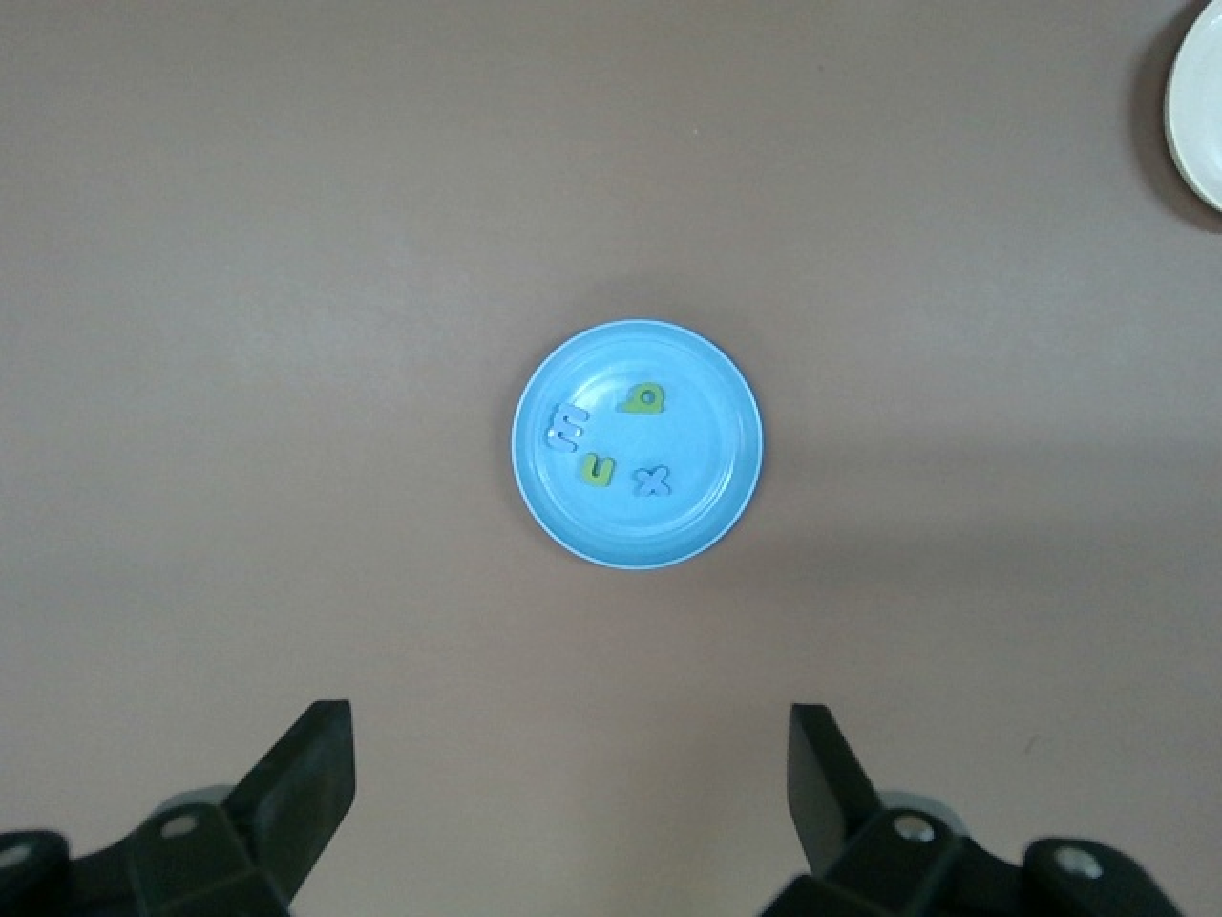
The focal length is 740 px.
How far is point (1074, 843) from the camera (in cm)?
10.3
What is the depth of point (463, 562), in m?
0.622
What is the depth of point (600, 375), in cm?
60.1
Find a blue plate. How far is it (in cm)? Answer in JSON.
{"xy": [638, 430], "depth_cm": 60.7}
